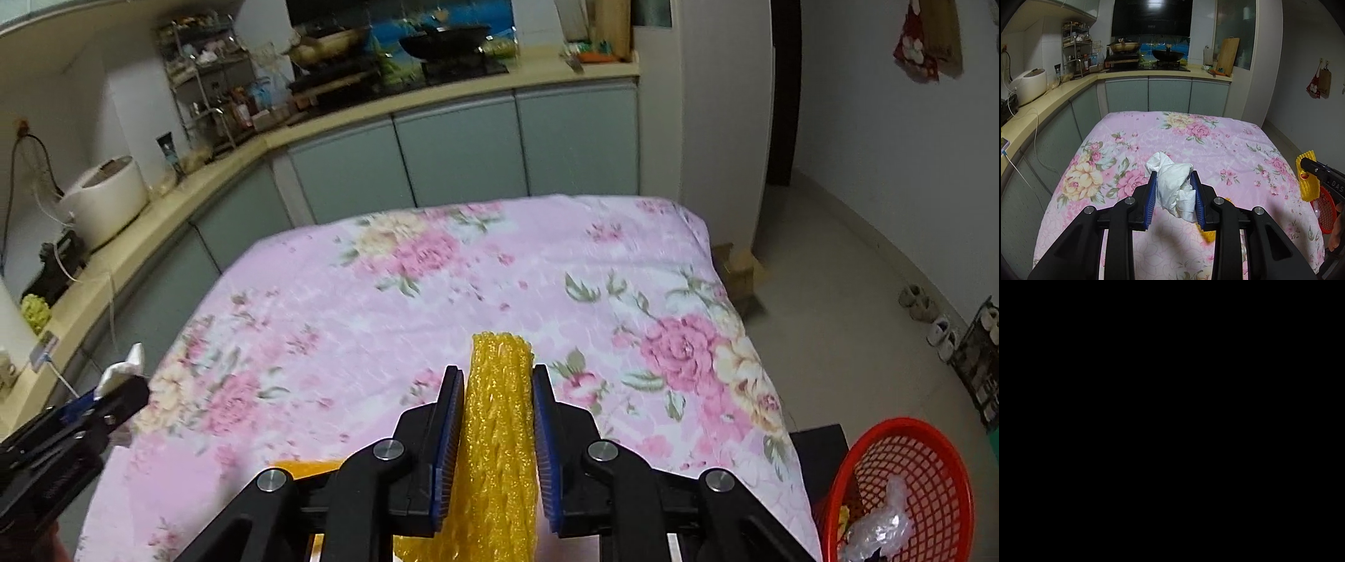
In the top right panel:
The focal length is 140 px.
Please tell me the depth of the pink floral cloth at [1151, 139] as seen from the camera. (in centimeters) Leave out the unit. 38.4
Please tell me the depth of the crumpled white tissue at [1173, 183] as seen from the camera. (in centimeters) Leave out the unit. 9.5
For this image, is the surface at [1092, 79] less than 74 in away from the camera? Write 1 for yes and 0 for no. 1
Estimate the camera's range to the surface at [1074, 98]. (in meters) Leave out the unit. 0.605
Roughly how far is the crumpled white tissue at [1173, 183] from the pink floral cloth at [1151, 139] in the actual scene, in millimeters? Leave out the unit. 297
